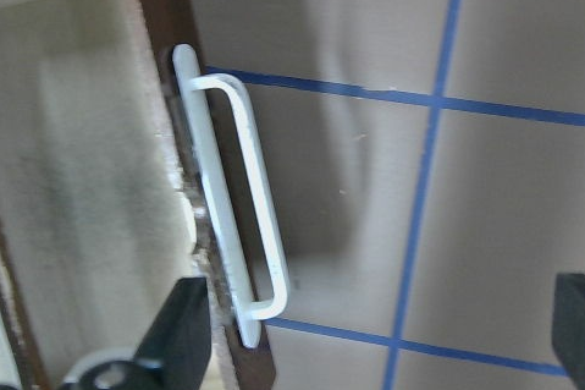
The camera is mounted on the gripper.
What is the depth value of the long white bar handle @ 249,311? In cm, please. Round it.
36 centimetres
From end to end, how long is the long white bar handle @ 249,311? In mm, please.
159 millimetres
